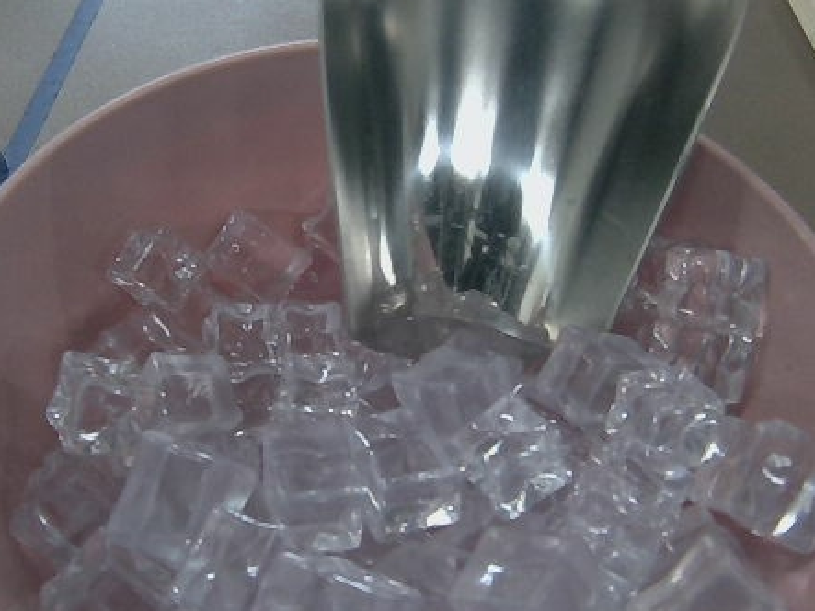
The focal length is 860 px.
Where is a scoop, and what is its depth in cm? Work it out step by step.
Location: (528, 37)
Edge pixels: (328, 115), (701, 115)
Size in pixels = 701 - 328 = 373 px
Real size: about 9.3 cm
Depth = focal length * real size / size in pixels = 860 * 9.3 / 373 = 21.4 cm
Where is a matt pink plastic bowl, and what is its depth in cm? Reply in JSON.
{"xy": [219, 138], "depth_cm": 26.3}
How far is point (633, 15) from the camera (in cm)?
20.4
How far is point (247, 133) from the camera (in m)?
0.266
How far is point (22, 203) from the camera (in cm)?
22.5
